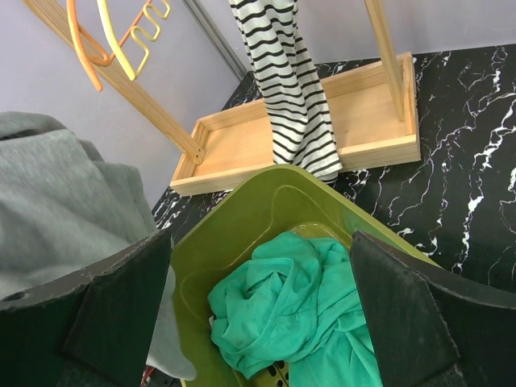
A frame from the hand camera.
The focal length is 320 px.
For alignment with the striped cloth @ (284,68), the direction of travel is right.
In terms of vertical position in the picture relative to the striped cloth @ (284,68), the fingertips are further down.
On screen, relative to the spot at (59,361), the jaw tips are higher.
